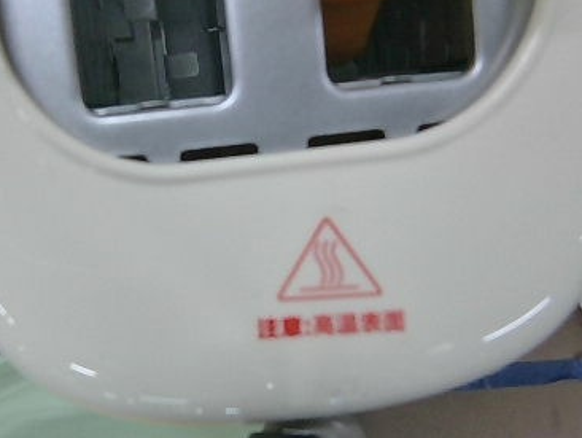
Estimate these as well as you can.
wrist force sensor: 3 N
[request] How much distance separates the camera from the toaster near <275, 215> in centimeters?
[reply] ~12.2 centimeters
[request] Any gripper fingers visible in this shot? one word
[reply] No
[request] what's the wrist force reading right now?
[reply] The wrist force sensor reads 3 N.
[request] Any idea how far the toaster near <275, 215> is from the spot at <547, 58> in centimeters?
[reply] ~5.1 centimeters
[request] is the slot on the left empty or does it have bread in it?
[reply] looks empty
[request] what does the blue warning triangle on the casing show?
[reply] The warning triangle is red, not blue, and it shows wavy heat lines.
